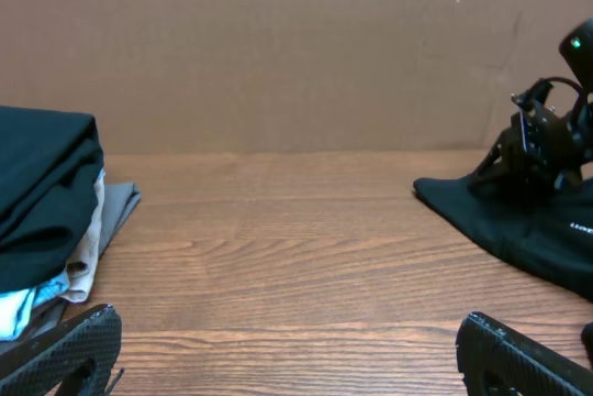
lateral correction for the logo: right
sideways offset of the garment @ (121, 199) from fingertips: left by 8 inches
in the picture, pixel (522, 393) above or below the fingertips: below
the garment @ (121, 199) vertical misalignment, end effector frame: down by 5 inches
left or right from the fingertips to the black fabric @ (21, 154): left
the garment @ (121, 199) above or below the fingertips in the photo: above
